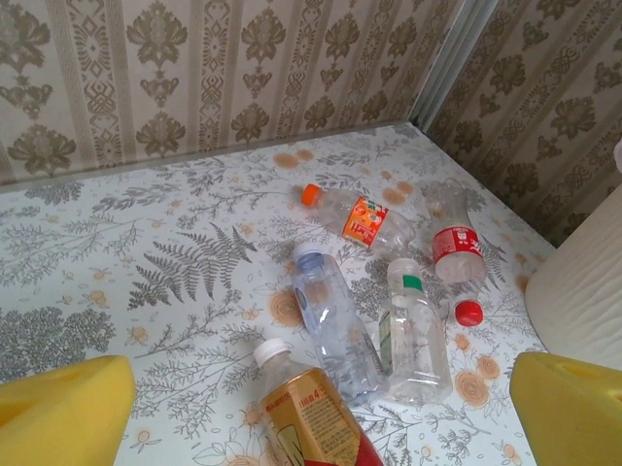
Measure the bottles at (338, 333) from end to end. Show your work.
True size ≈ 17.2 cm
Edge pixels: (297, 252), (371, 397)
Size in pixels = sqrt((371 - 297)^2 + (397 - 252)^2) = 163 px
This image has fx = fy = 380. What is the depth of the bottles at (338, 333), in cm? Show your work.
Depth = focal length * true size / size in pixels = 380 * 17.2 / 163 = 40.1 cm
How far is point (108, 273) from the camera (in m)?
0.394
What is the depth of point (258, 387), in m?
0.356
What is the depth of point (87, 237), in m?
0.416
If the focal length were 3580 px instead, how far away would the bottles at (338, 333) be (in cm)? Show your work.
Depth = focal length * true size / size in pixels = 3580 * 17.2 / 163 = 377.8 cm
